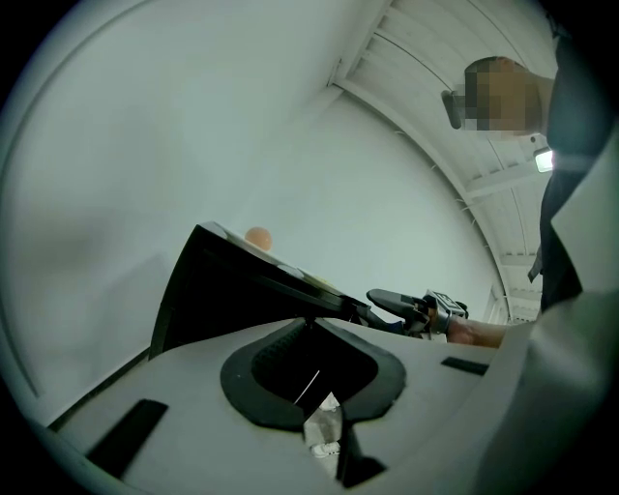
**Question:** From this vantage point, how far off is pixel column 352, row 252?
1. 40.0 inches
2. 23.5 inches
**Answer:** 1

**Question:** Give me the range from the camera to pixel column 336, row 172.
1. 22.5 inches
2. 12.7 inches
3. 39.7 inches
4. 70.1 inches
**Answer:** 3

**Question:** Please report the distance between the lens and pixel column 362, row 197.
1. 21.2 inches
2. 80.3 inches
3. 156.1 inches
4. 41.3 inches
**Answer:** 4

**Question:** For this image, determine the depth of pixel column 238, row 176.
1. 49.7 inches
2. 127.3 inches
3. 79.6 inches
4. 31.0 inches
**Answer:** 4

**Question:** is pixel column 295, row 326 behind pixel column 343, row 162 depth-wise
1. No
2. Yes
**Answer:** 1

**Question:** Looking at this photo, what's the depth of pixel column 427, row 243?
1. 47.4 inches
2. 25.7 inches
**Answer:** 1

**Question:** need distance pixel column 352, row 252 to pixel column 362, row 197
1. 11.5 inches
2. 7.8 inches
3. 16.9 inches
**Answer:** 3

